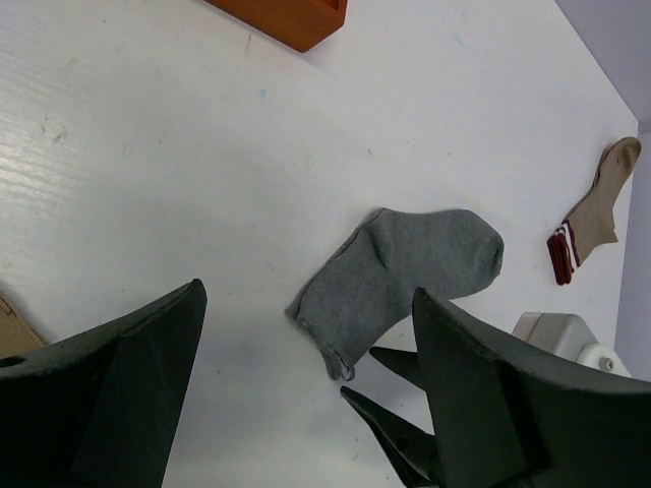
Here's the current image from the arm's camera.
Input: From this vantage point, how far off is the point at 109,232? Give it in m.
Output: ~0.221 meters
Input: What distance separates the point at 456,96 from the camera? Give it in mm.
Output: ~404 millimeters
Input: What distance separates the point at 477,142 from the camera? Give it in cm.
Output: ~42.6 centimeters
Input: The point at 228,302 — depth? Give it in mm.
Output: ~262 millimeters
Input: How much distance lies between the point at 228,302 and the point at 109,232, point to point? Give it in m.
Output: ~0.083 meters
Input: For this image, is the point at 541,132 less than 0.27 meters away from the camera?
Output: no
